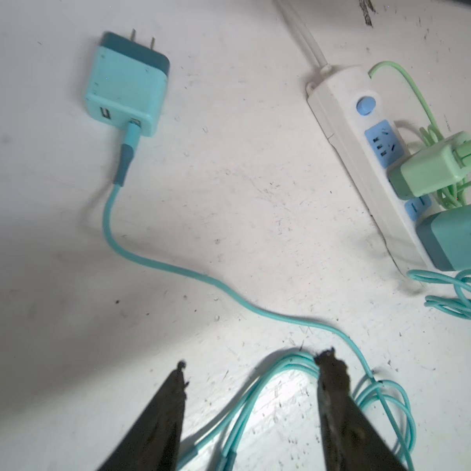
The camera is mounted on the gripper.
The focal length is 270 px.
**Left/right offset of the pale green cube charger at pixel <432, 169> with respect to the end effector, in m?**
right by 0.134m

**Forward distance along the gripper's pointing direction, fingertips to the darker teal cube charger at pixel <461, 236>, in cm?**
10.8cm

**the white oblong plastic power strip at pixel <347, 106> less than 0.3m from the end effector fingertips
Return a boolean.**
true

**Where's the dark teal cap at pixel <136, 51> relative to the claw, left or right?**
left

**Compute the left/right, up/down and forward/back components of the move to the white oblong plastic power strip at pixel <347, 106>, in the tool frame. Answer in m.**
right by 0.084m, up by 0.075m and forward by 0.177m

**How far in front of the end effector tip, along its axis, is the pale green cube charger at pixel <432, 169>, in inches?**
4.9in

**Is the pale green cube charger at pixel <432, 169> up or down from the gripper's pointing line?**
up

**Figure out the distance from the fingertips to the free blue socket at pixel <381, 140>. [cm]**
21.3cm

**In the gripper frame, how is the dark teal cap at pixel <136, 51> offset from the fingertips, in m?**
left by 0.068m, up by 0.107m and forward by 0.133m

